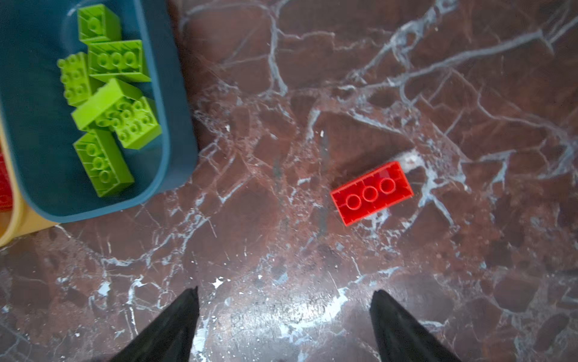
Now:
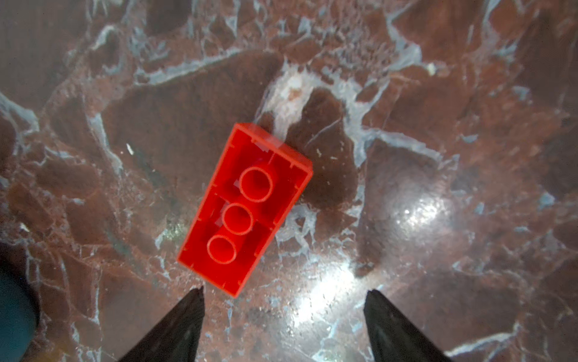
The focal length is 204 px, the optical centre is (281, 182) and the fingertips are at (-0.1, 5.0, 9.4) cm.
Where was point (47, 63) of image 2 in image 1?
[312, 77]
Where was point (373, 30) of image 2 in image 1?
[453, 160]
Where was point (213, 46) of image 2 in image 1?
[390, 123]
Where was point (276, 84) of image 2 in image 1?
[405, 153]
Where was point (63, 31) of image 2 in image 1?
[331, 73]
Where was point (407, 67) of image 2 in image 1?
[457, 181]
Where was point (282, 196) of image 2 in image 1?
[391, 196]
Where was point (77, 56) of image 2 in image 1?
[329, 85]
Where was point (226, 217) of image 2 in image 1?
[366, 190]
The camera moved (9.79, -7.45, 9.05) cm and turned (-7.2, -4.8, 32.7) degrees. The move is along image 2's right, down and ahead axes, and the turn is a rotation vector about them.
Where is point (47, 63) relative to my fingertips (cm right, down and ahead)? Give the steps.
Same point in image 1: (312, 77)
Lens distortion: small
With the camera's turn undone = (312, 77) rotated by (7.2, 4.8, -32.7) degrees = (257, 38)
Disparity in x = 257 - 47 = 210 px
Pixels from centre = 257 - 281 = -24 px
Depth = (focal length × move right - pixels from centre × move ahead) / disparity = (204 × 9.79 - (-24) × 9.05) / 210 = (1997.16 - (-217.2)) / 210 = 2214.36 / 210 = 10.5 cm
Right of the camera ≈ -12.1 cm
Down from the camera ≈ -5.7 cm
From the fingertips = (right, down, depth) - fingertips = (-12.1, -5.7, 10.5) - (-0.1, 5.0, 9.4) = (-12.0, -10.7, 1.1) cm
Between the fingers? no
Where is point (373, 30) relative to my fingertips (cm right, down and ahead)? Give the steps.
Same point in image 1: (453, 160)
Lens distortion: small
With the camera's turn undone = (453, 160) rotated by (7.2, 4.8, -32.7) degrees = (441, 25)
Disparity in x = 441 - 373 = 68 px
Pixels from centre = 441 - 281 = 160 px
Depth = (focal length × move right - pixels from centre × move ahead) / disparity = (204 × 9.79 - 160 × 9.05) / 68 = (1997.16 - 1448) / 68 = 549.16 / 68 = 8.1 cm
Right of the camera ≈ 3.7 cm
Down from the camera ≈ -5.7 cm
From the fingertips = (right, down, depth) - fingertips = (3.7, -5.7, 8.1) - (-0.1, 5.0, 9.4) = (3.8, -10.7, -1.3) cm
Between the fingers? no
